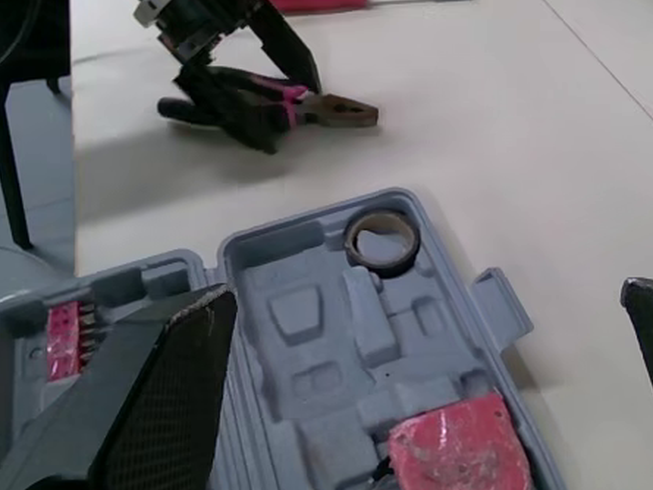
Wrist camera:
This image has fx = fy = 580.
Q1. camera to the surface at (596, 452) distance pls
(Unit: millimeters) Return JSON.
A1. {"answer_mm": 258}

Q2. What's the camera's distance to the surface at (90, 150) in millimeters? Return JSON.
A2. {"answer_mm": 421}

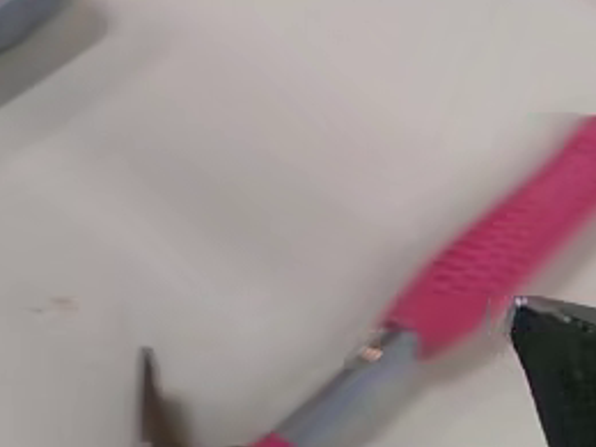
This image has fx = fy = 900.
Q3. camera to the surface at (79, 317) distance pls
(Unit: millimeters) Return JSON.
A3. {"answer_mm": 228}

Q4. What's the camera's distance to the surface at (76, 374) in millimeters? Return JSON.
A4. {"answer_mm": 218}

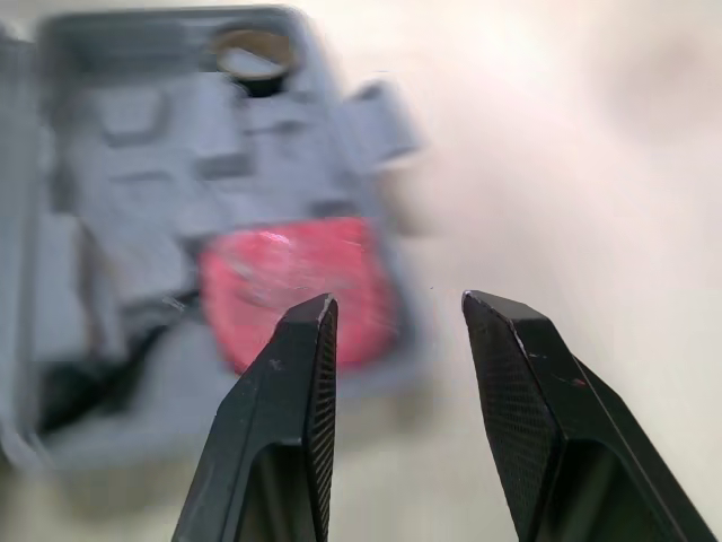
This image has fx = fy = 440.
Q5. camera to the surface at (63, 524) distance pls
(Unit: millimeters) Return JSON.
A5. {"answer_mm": 117}

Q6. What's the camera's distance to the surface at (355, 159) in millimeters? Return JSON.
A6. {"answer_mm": 176}

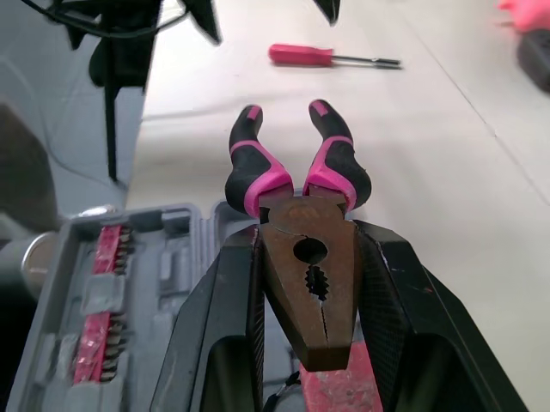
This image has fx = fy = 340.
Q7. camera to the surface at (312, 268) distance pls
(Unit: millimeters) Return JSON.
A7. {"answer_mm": 76}

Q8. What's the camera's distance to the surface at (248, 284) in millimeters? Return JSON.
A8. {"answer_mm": 70}

